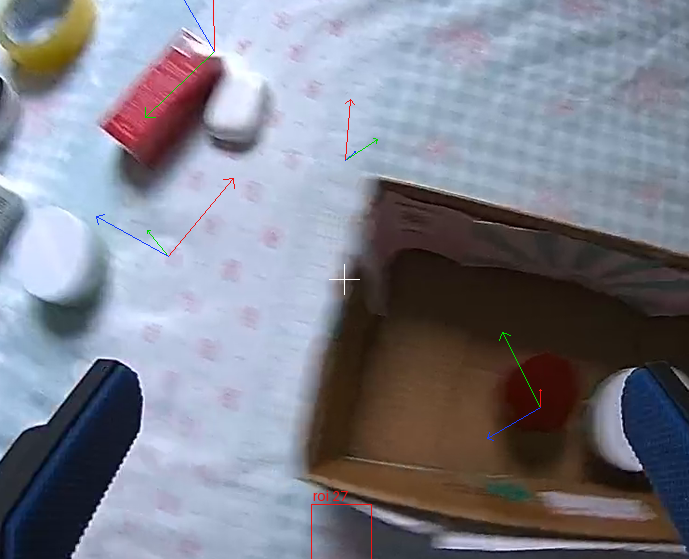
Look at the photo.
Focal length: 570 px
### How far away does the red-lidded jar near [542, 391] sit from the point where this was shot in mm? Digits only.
343

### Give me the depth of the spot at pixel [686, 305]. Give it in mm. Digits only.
351

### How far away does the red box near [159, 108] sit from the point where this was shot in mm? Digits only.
402

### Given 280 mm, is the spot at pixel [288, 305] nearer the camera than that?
no

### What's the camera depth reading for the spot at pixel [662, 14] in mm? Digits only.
423

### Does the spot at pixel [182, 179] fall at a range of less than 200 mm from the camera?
no

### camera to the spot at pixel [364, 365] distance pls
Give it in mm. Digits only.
390

